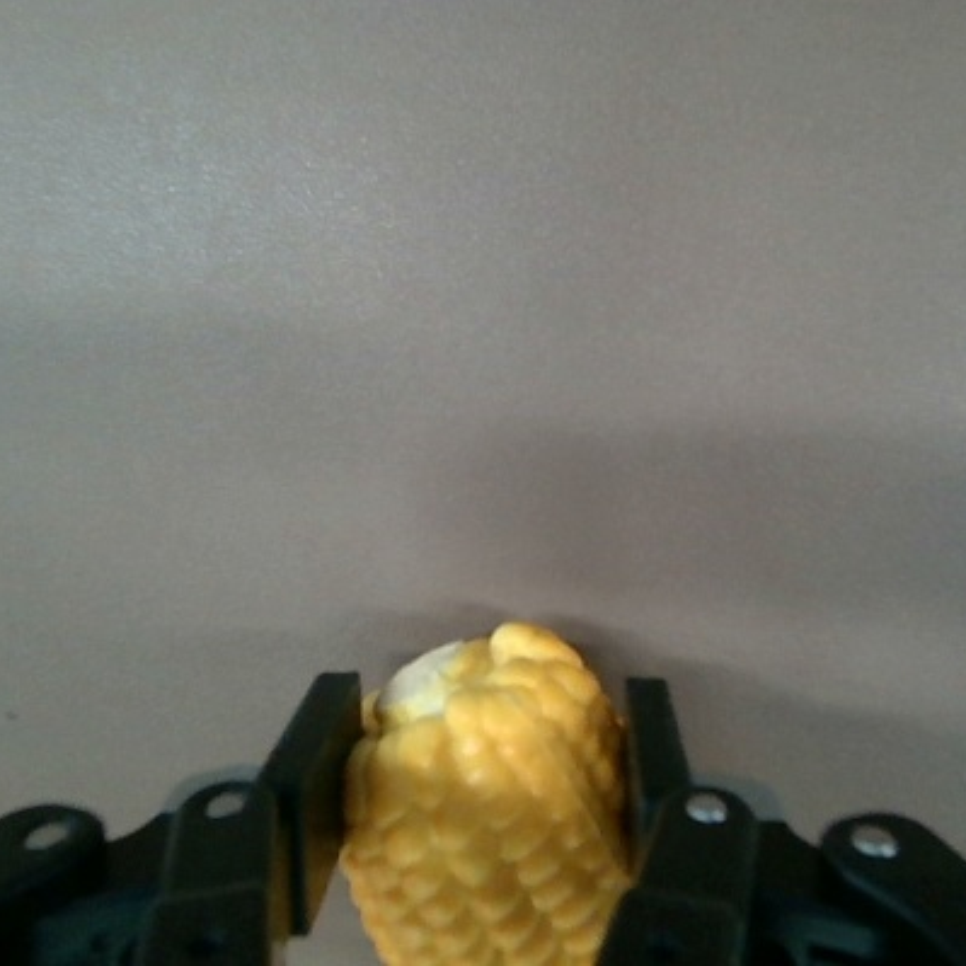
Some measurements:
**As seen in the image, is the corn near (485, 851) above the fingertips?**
No.

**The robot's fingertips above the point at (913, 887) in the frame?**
Yes.

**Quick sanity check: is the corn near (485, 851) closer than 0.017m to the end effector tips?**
No.

